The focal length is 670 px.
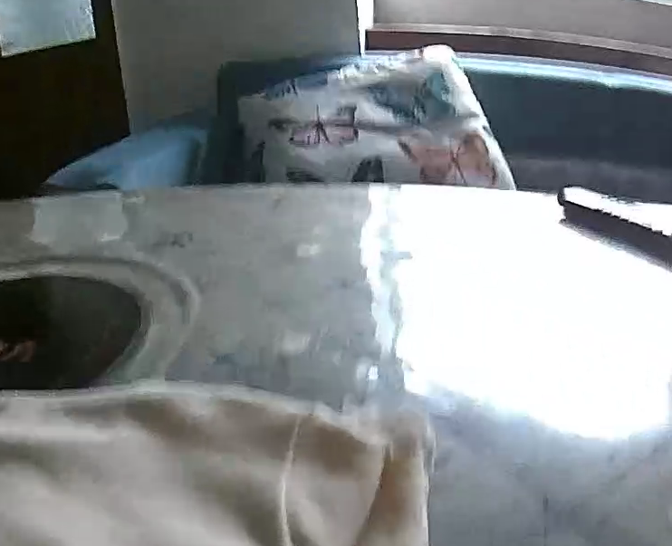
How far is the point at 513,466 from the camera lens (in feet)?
0.907

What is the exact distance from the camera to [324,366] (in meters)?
0.363

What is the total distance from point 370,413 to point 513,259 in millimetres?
270

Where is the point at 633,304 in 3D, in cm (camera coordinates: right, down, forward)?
(21.5, 1.3, 45.4)

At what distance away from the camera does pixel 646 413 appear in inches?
12.53

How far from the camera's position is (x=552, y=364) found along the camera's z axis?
0.369 metres

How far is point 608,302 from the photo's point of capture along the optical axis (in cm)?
45.8

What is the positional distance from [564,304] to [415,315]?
11.2cm

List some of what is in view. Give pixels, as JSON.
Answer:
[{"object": "cream garment", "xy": [61, 519]}]

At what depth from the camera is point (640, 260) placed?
0.550m

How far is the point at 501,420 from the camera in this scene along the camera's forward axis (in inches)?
12.29

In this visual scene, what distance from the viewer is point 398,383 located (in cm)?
34.7

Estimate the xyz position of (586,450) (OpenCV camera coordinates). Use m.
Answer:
(0.117, 0.075, 0.288)

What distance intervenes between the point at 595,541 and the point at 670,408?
0.124m

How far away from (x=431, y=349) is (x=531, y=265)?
18.0 centimetres
